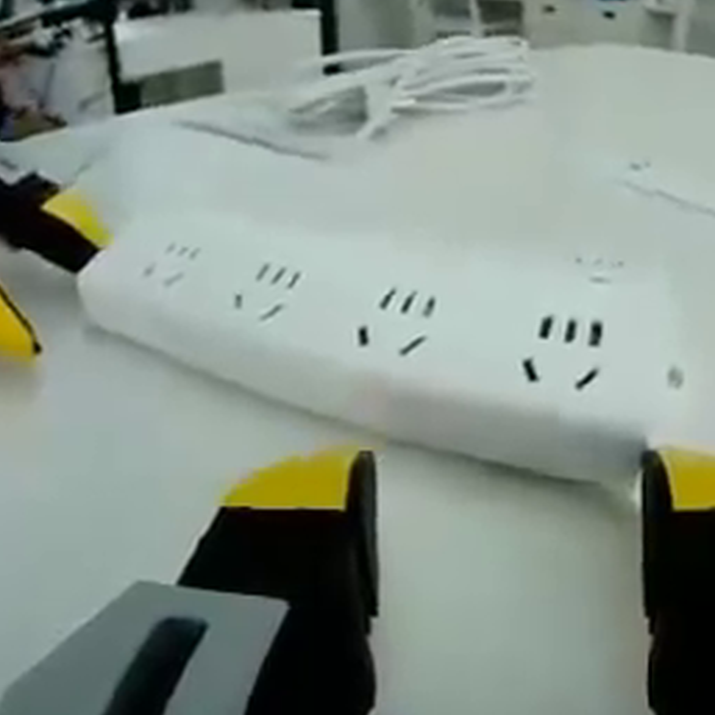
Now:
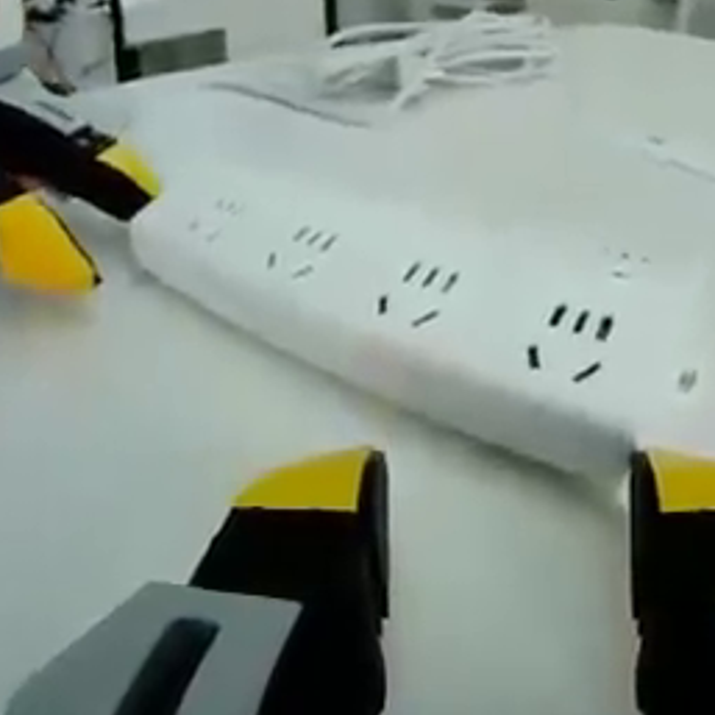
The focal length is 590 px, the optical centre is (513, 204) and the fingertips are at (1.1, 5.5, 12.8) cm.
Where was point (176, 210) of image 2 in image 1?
[129, 257]
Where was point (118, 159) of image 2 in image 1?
[63, 209]
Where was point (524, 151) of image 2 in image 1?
[493, 179]
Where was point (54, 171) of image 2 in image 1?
[2, 222]
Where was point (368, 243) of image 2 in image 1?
[337, 277]
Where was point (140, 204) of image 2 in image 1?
[89, 254]
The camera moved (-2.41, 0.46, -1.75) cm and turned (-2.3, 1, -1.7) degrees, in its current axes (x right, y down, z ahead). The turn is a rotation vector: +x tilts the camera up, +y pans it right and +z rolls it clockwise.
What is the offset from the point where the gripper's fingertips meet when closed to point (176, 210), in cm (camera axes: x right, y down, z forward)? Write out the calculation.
Match in image 1: (129, 257)
Lens distortion: too large to triangulate
Depth ≈ 20.4 cm
Right of the camera ≈ -13.1 cm
Down from the camera ≈ 0.2 cm
Offset = (right, down, depth) − fingertips = (-13.1, 0.2, 20.4) − (1.1, 5.5, 12.8) = (-14.2, -5.3, 7.6) cm
If I closed now, would that point be between the fingertips? no
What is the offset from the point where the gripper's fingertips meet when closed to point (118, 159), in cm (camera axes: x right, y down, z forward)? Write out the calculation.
Match in image 1: (63, 209)
Lens distortion: too large to triangulate
Depth ≈ 21.9 cm
Right of the camera ≈ -17.5 cm
Down from the camera ≈ -2.0 cm
Offset = (right, down, depth) − fingertips = (-17.5, -2.0, 21.9) − (1.1, 5.5, 12.8) = (-18.6, -7.5, 9.1) cm
If I closed now, would that point be between the fingertips? no
